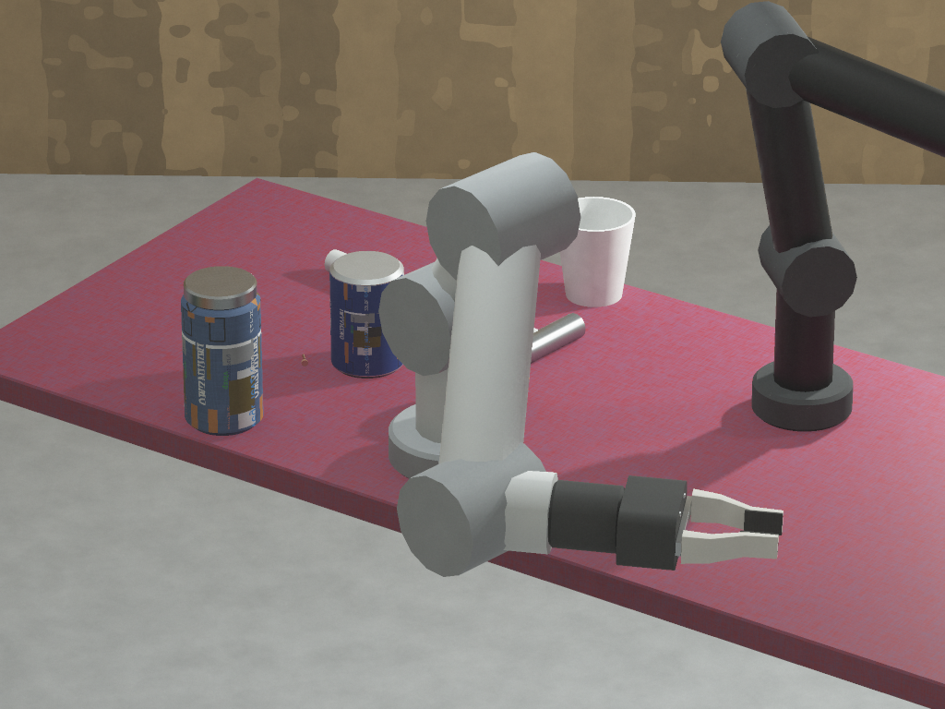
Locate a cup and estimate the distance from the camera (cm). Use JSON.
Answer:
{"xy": [598, 252], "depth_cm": 454.8}

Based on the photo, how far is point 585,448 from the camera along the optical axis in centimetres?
431.3

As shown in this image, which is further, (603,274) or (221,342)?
(603,274)

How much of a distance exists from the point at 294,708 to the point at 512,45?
1.603 metres

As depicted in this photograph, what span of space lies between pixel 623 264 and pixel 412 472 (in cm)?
44.4

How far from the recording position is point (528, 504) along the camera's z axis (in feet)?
13.093

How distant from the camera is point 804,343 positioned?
4318 mm

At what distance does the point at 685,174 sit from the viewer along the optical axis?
271.18 inches

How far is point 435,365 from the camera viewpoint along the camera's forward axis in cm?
418.4

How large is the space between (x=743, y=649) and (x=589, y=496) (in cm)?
167.7

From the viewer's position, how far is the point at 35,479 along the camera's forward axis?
19.810 ft

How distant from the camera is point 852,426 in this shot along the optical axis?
4.352 meters

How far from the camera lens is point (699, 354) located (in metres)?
4.492

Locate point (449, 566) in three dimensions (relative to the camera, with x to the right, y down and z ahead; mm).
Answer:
(-20, 191, 4003)

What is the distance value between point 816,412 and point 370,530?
1.661m

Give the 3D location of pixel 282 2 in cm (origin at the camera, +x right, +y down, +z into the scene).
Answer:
(-28.9, -53.7, 677.7)

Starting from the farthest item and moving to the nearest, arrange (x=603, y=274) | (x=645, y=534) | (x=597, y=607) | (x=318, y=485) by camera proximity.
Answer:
(x=597, y=607), (x=603, y=274), (x=318, y=485), (x=645, y=534)

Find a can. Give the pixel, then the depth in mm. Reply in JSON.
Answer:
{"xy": [361, 314], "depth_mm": 4407}

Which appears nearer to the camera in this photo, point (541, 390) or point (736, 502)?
point (736, 502)
